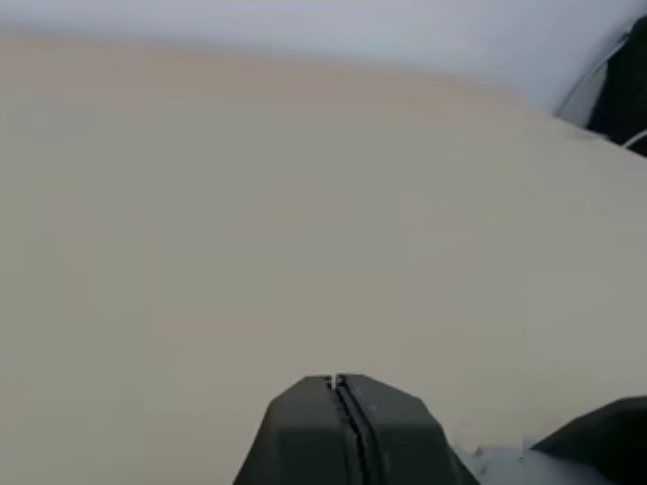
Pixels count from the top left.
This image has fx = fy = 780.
What distance separates the spot at (336, 389) from the camera?
(A) 3.6 inches
(B) 6.6 inches
A
distance the spot at (519, 12) and the spot at (505, 28)
0.9 inches
camera to the spot at (505, 28) distance pls
(A) 35.4 inches
(B) 20.8 inches
(C) 60.4 inches
A
Work out how far the spot at (336, 389) is from the spot at (419, 468).
(A) 1.6 inches
(B) 0.9 inches
B
Depth ordering question: the spot at (519, 12) in front of the spot at (419, 468) relative to the camera?
(A) Yes
(B) No
B
